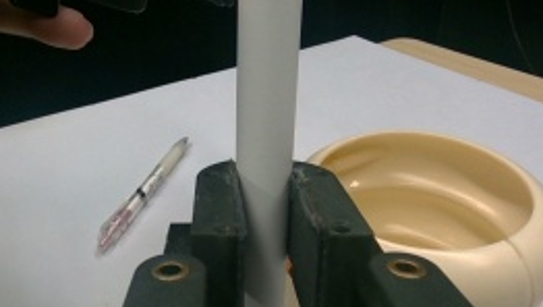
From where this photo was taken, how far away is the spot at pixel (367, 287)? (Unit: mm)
Its depth is about 70 millimeters.
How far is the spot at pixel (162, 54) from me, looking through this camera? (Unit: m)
Roughly 1.215 meters.
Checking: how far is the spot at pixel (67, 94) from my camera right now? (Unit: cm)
It's about 112.0 centimeters away.
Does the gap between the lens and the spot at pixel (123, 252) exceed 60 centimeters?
No.
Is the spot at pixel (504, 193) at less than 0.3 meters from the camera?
Yes.
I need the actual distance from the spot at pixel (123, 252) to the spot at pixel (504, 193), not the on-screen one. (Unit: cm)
Roughly 22.0 centimeters.
